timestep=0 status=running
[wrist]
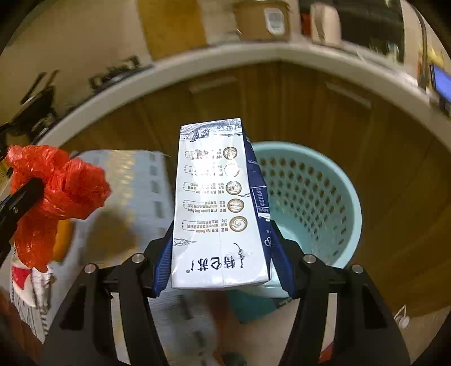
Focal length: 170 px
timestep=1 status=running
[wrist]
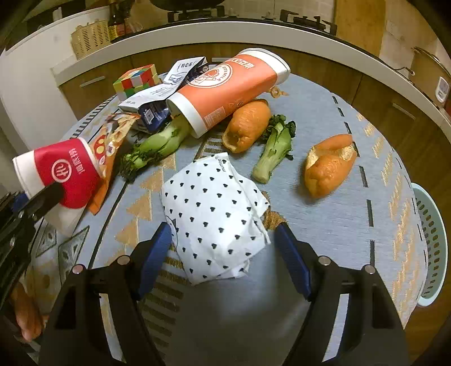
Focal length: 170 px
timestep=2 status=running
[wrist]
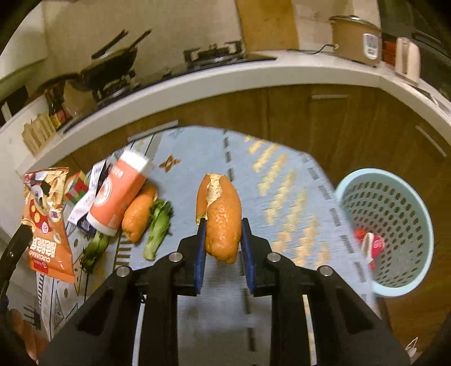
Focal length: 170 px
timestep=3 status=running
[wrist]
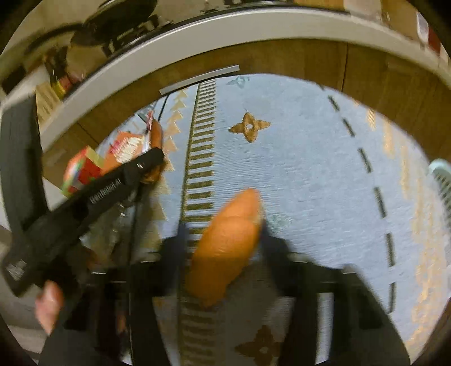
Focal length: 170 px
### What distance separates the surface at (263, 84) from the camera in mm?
207 mm

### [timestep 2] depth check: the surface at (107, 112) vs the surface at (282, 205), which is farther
the surface at (107, 112)

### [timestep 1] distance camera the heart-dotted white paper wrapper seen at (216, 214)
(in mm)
108 mm

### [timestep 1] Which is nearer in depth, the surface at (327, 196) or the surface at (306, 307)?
the surface at (306, 307)

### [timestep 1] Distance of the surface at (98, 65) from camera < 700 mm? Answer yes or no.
yes

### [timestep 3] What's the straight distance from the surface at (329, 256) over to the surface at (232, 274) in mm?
70 mm

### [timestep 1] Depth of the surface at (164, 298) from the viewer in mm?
95 mm

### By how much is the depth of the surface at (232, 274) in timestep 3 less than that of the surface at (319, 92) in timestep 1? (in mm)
141 mm

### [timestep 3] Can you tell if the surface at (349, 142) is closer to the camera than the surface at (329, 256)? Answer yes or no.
no

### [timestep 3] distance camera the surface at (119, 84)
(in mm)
225 mm

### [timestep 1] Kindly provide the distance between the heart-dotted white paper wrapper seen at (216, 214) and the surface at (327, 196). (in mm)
96 mm

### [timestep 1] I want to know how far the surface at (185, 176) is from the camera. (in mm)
130 mm

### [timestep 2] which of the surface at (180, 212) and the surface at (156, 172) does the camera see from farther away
the surface at (156, 172)

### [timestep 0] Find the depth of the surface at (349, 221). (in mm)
209 mm

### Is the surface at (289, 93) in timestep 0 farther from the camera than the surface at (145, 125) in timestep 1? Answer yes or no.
yes

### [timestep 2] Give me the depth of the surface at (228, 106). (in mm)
391 mm

